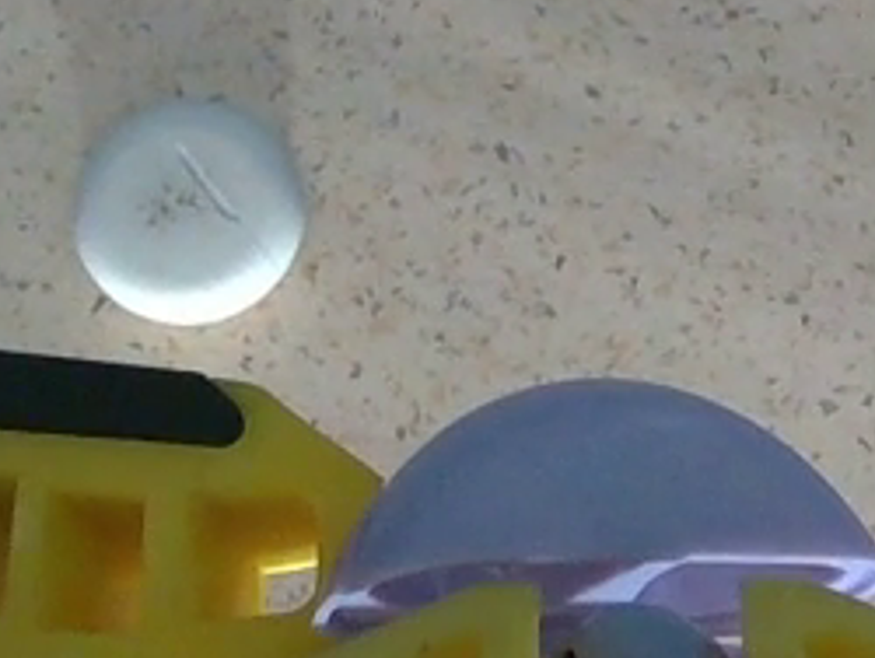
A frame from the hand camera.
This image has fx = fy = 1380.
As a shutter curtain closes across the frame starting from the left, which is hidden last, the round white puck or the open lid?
The open lid.

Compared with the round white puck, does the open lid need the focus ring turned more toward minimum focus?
Yes.

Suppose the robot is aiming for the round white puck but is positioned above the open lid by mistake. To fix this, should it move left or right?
Left.

